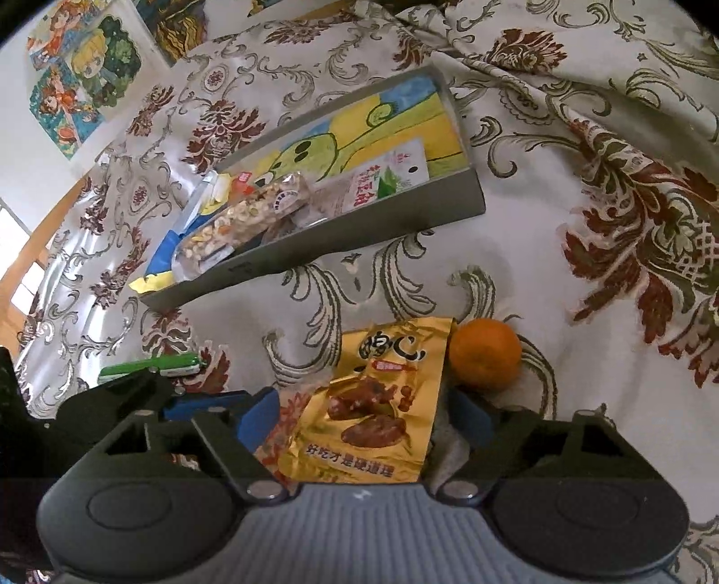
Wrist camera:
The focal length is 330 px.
1. What depth would a depth sensor at the camera report for the spot at <302, 139>?
A) 16 inches B) 8 inches C) 4 inches D) 29 inches
A
2. Give me the depth of the spot at <388, 112>.
A) 22 inches B) 13 inches
B
3. distance from the spot at <388, 112> to the spot at <121, 223>?
A) 31 inches B) 21 inches C) 48 inches
B
4. closer to camera: the spot at <473, 363> or the spot at <467, 71>?
A) the spot at <467, 71> B) the spot at <473, 363>
B
5. what depth is the spot at <361, 141> at
A) 13 inches B) 6 inches
A
6. Between the spot at <430, 53> and the spot at <121, 223>, which is nearer the lens?
A) the spot at <121, 223> B) the spot at <430, 53>
B
